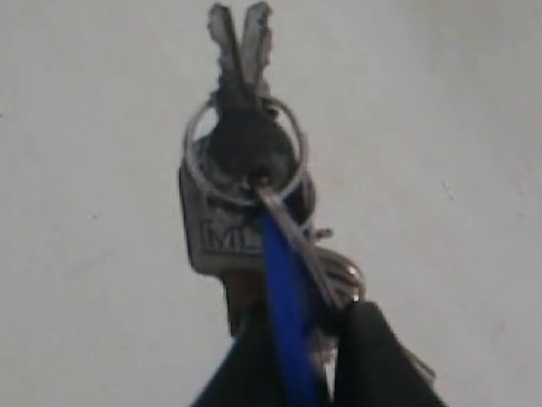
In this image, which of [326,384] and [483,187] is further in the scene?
[483,187]

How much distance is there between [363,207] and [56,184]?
9.8 cm

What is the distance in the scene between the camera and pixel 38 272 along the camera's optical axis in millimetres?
229

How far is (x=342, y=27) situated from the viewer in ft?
0.809

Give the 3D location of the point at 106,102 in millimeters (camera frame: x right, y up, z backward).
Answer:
(-53, 33, -236)

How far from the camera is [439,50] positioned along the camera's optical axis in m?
0.249

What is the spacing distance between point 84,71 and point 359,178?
3.77 inches

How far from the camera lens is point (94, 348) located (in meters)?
0.228

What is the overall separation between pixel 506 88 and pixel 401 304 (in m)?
0.085

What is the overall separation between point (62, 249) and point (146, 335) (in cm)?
3.7

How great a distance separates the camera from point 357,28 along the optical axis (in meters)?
0.247

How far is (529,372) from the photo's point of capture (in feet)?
0.794

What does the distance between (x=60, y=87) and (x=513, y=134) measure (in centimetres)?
15.3

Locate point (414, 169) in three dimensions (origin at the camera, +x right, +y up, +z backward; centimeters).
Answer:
(4.9, 1.1, -24.4)

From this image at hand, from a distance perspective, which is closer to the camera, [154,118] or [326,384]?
[326,384]

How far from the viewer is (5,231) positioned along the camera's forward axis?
229 millimetres

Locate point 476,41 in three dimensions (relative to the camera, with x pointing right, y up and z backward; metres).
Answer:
(0.073, 0.057, -0.251)

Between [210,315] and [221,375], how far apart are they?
14.1cm

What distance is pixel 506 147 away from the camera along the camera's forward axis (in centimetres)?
24.9

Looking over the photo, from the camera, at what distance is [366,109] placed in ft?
0.803

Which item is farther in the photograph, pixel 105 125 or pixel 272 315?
pixel 105 125
